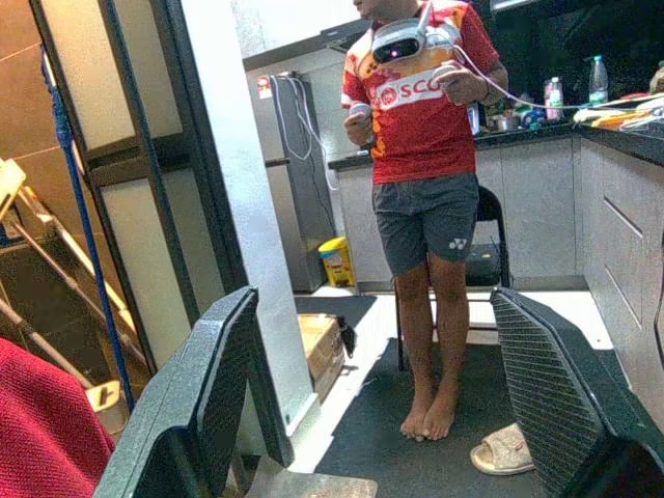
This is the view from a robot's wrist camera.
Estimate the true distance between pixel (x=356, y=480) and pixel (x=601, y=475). about 121.8 cm
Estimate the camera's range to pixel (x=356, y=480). about 112.9 cm
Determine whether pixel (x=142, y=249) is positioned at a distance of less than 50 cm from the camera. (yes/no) no
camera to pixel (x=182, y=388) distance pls about 7.2 cm
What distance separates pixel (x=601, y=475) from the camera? about 7.1 cm
